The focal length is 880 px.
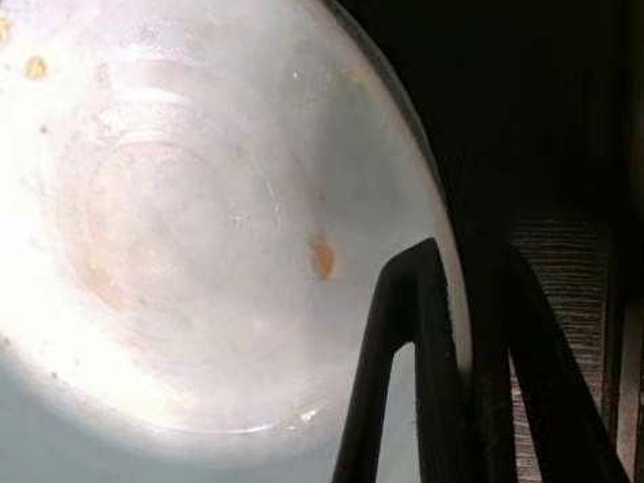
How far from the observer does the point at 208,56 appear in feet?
0.488

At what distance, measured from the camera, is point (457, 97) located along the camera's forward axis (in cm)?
15.4

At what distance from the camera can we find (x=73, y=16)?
151mm

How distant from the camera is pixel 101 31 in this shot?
152 millimetres

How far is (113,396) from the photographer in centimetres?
16.7

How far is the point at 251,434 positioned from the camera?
164mm
